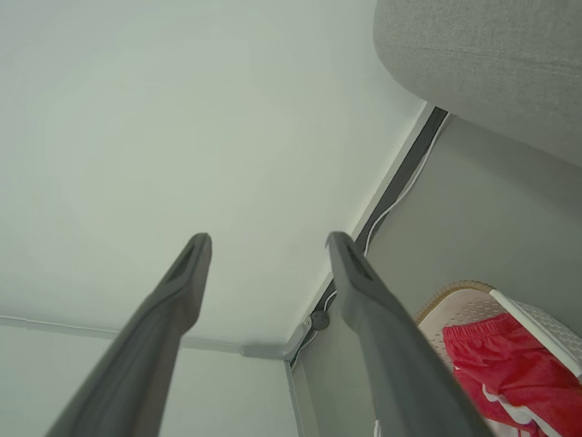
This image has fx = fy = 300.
(1) When you look at this photo, can you tell me which of the two, point x=253, y=366 or point x=177, y=410, is positioned farther away from the camera that took it?
Options: point x=253, y=366 | point x=177, y=410
Solution: point x=253, y=366
(2) 800 mm — is point x=301, y=142 closer than that to the camera?
Options: Yes | No
Solution: Yes
(3) Point x=177, y=410 is how far from point x=464, y=30?
Options: 877 mm | 1246 mm
Solution: 877 mm
(4) distance camera point x=464, y=30
Options: 350 mm | 239 mm
Solution: 239 mm
